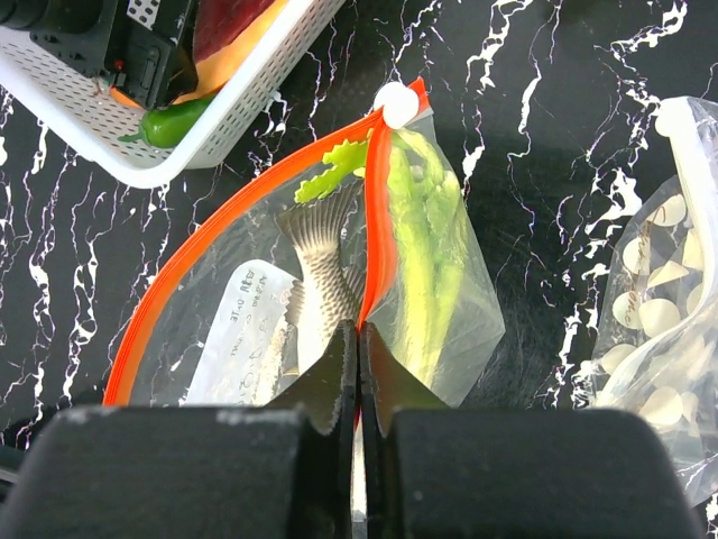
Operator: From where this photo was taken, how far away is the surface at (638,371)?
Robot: Around 29.7 cm.
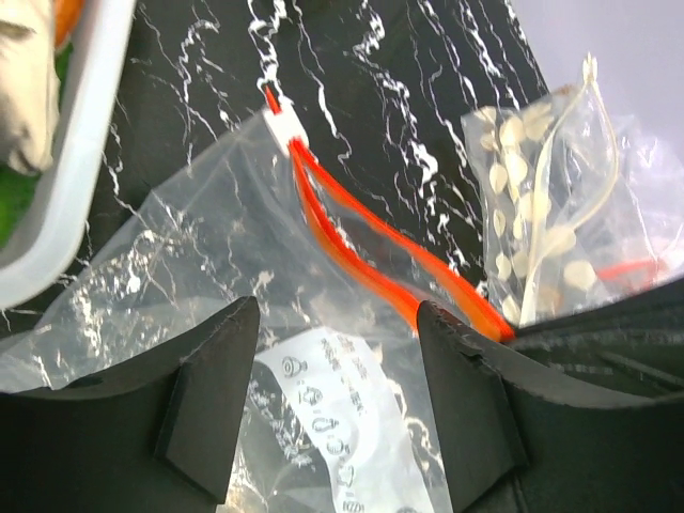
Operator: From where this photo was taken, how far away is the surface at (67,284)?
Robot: Around 25.0 cm.
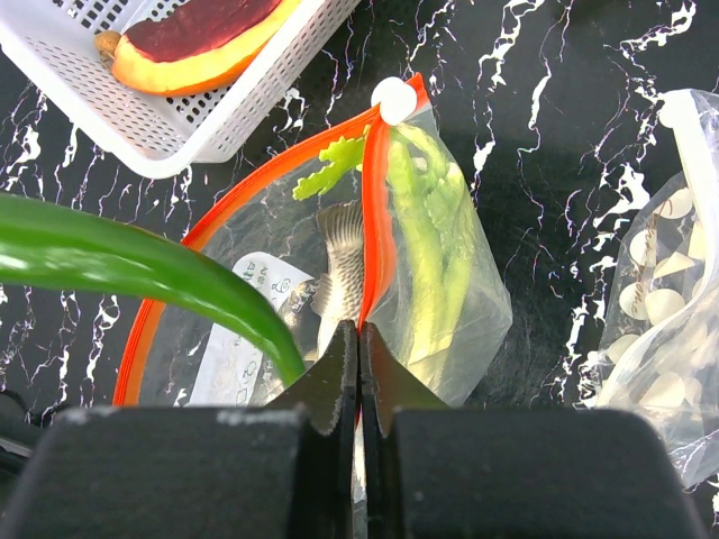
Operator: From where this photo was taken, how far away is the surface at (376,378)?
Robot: Around 9.4 cm.
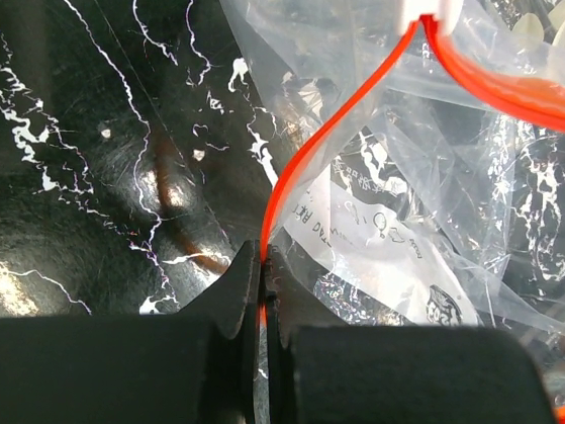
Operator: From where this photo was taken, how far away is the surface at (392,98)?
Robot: Around 27.1 cm.
